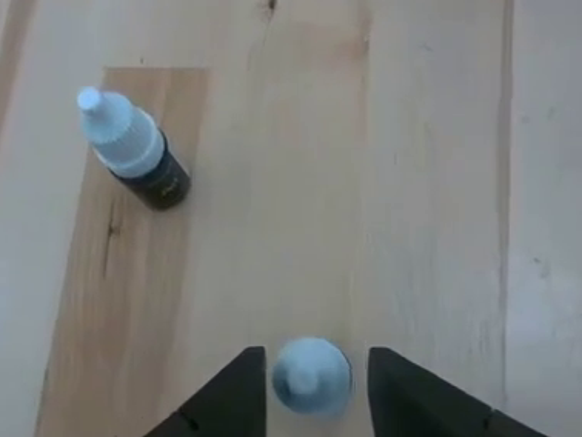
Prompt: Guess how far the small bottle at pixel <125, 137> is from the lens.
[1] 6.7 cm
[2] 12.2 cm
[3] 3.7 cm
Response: 2

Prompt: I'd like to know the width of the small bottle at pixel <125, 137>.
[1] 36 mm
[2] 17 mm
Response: 2

